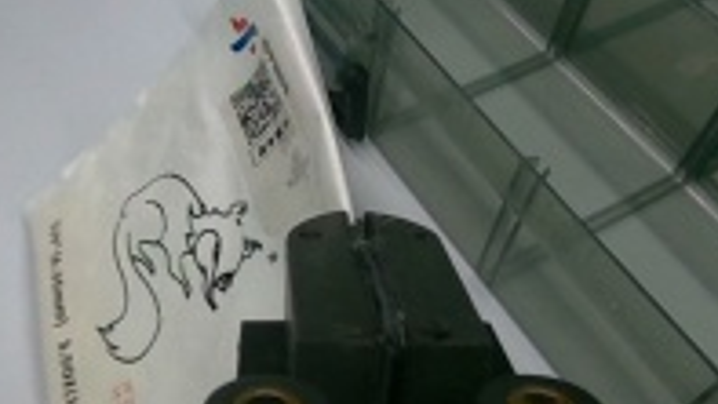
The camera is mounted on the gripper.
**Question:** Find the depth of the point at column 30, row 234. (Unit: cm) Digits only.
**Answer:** 17.4

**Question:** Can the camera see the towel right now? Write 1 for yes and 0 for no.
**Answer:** 0

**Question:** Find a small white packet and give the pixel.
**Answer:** column 173, row 289

